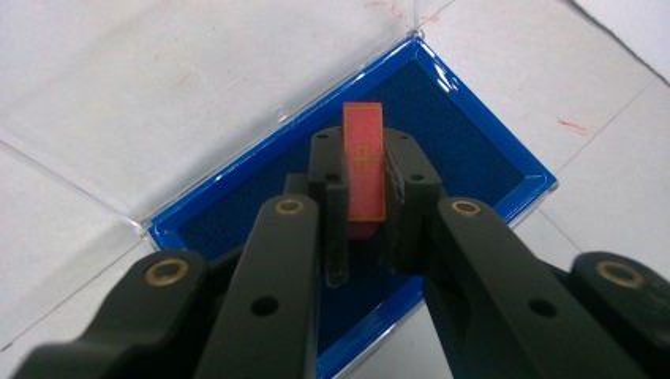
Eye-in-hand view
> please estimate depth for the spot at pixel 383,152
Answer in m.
0.105 meters
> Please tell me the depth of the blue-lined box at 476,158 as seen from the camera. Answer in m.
0.133 meters
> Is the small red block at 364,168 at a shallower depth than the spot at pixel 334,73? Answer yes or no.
yes
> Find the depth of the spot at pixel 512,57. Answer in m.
0.160 meters
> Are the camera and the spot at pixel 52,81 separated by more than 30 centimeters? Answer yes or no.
no
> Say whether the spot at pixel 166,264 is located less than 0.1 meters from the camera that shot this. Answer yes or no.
yes
